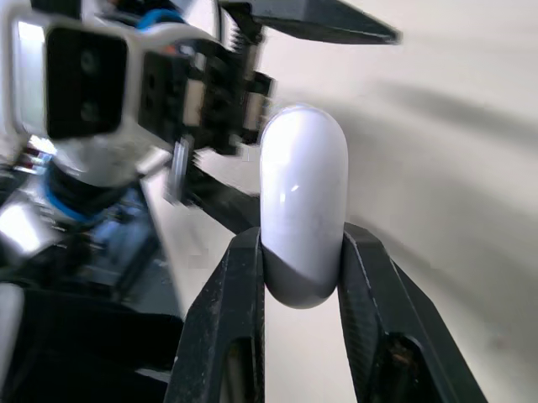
The case at (303, 193) is approximately 2.1 centimeters in width.
The object referred to as the case at (303, 193) is roughly 5.0 centimeters long.
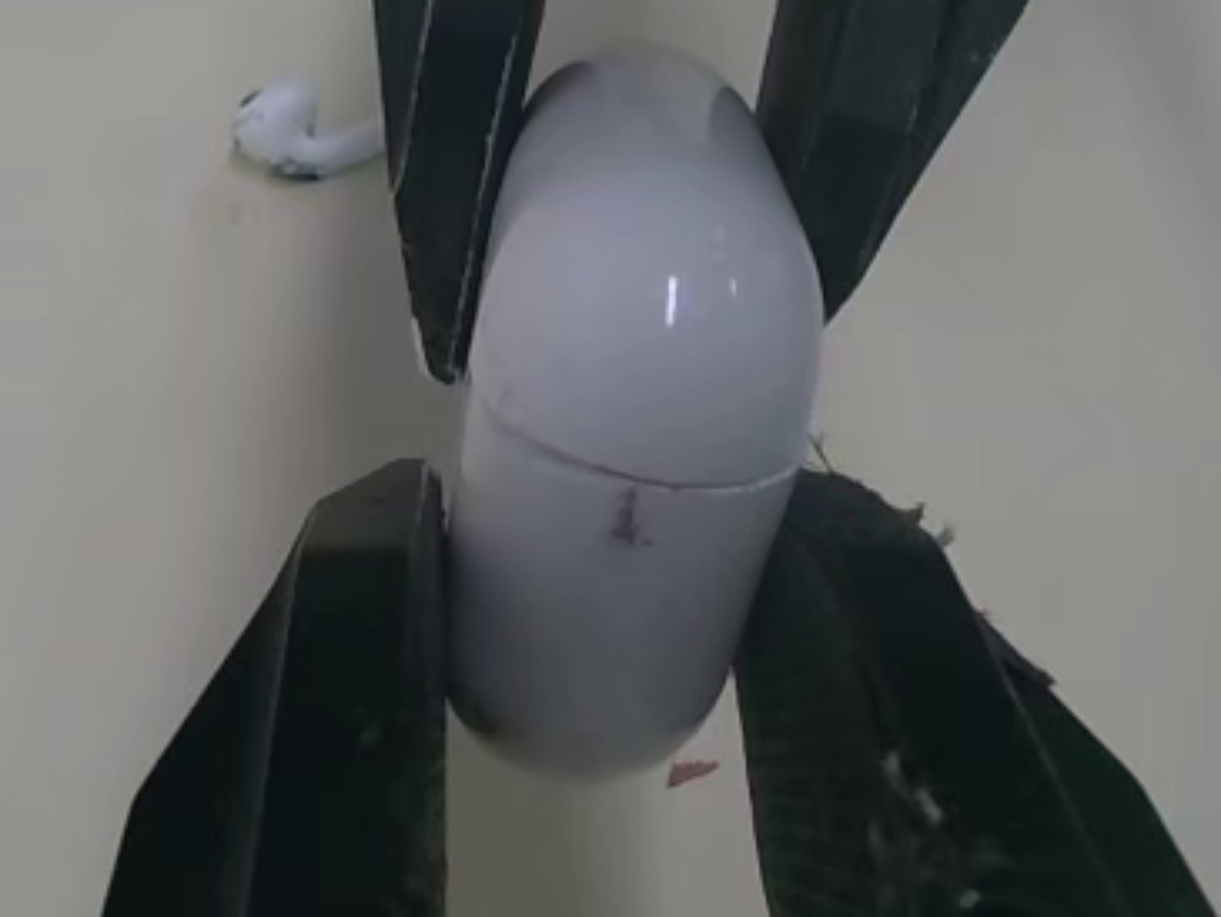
The earbud case at (627, 420) is approximately 2.0 centimeters in width.
The object referred to as the earbud case at (627, 420) is roughly 5.2 centimeters long.
